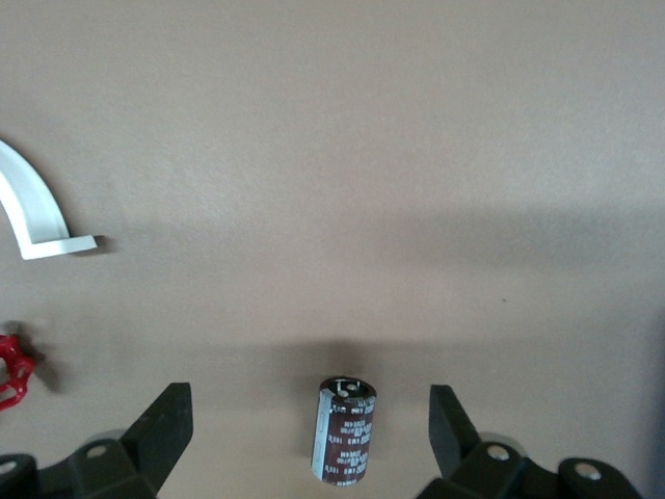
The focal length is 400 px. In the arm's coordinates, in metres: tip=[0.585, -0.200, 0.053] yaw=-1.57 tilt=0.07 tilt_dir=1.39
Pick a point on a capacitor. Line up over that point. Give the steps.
Capacitor: pixel (347, 399)
Spot straight below the gripper: (324, 355)
Gap right in the image ≈ 0.013 m
Gap up in the image ≈ -0.015 m
Image right, in the arm's axes = (cos(yaw), sin(yaw)) = (cos(-1.57), sin(-1.57)) = (0.001, -1.000)
Image up, in the arm's axes = (-sin(yaw), cos(yaw)) = (1.000, 0.001)
Move = gap right × image right + gap up × image up = 0.013 × (0.001, -1.000) + (-0.015) × (1.000, 0.001) = (-0.015, -0.013) m
Goal = tip + move = (0.585, -0.200) + (-0.015, -0.013) = (0.570, -0.213) m
Distance to move = √((-0.015)² + (-0.013)²) = 0.01985 m
Lined up to begin with (within 0.02 m)? 0.01985 < 0.02, so yes
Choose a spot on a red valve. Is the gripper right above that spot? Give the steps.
Red valve: pixel (19, 364)
Spot straight below the gripper: (324, 355)
Gap right in the image ≈ -0.174 m
Gap up in the image ≈ -0.002 m
Image right, in the arm's axes = (cos(yaw), sin(yaw)) = (cos(-1.57), sin(-1.57)) = (0.001, -1.000)
Image up, in the arm's axes = (-sin(yaw), cos(yaw)) = (1.000, 0.001)
Move = gap right × image right + gap up × image up = -0.174 × (0.001, -1.000) + (-0.002) × (1.000, 0.001) = (-0.002, 0.174) m
Goal = tip + move = (0.585, -0.200) + (-0.002, 0.174) = (0.583, -0.026) m
Distance to move = √((-0.002)² + 0.174²) = 0.174 m
Lined up (within 0.02 m)? 0.174 ≥ 0.02, so no
